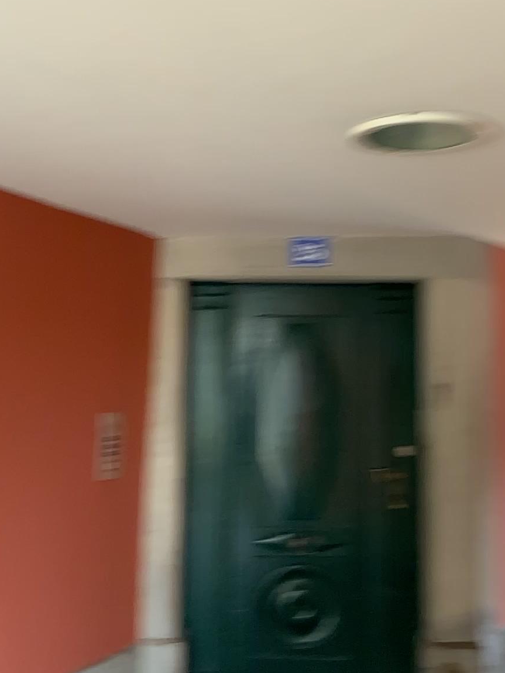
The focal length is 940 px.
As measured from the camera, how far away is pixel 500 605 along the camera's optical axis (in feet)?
14.3

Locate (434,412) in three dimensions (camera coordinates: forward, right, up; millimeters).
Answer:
(4195, 805, -336)

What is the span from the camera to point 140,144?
2.67 meters

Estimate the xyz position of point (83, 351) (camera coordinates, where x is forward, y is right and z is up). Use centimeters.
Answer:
(375, -67, -6)

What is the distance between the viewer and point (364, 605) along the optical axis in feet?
14.3

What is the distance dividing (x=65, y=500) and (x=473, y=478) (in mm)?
1771

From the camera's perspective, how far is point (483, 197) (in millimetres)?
3383

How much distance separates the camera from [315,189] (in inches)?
127

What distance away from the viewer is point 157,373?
426 cm

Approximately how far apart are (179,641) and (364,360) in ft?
4.89

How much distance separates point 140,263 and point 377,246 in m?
1.06

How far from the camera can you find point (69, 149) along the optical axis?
8.93 ft

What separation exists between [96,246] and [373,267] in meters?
1.31

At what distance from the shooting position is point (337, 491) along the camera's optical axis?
14.4 feet

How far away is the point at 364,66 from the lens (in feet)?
6.65

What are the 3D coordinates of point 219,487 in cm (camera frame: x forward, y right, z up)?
(440, -15, -69)
